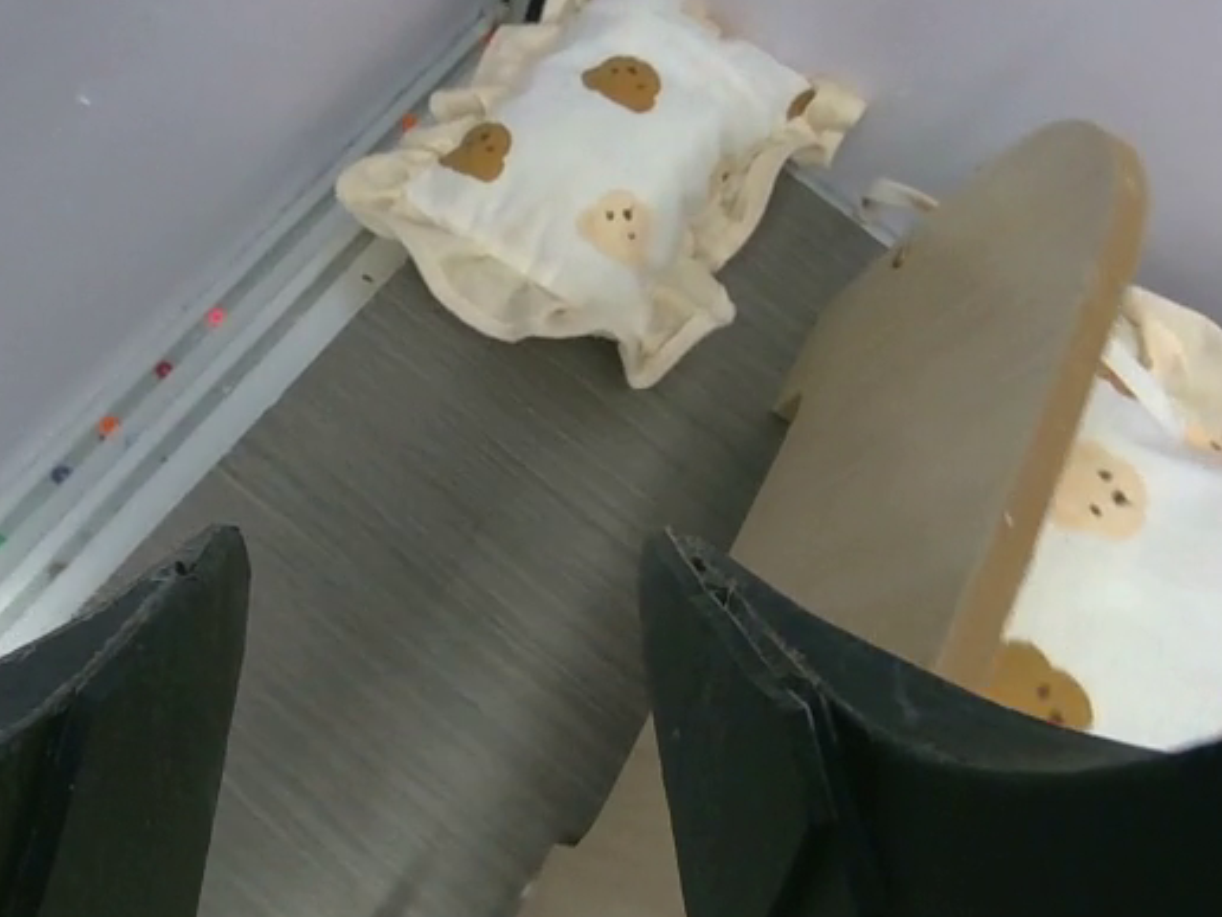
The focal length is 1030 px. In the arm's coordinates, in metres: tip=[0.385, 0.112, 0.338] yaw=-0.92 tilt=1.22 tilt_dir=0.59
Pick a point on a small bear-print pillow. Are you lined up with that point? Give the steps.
Small bear-print pillow: at (588, 148)
Where the gripper would land if it went straight down: (341, 710)
Offset right in the picture ≈ 0.104 m
Offset up in the picture ≈ 0.260 m
Picture right, in the arm's axes = (cos(yaw), sin(yaw)) = (cos(-0.92), sin(-0.92)) = (0.606, -0.796)
Picture up, in the arm's axes = (-sin(yaw), cos(yaw)) = (0.796, 0.606)
Move = offset right * picture right + offset up * picture up = 0.104 * (0.606, -0.796) + 0.260 * (0.796, 0.606) = (0.270, 0.075) m
Target = tip + move = (0.385, 0.112) + (0.270, 0.075) = (0.655, 0.187) m
Distance to move = sqrt(0.270^2 + 0.075^2) = 0.280 m
Lined up (within 0.02 m)? 0.280 >= 0.02, so no
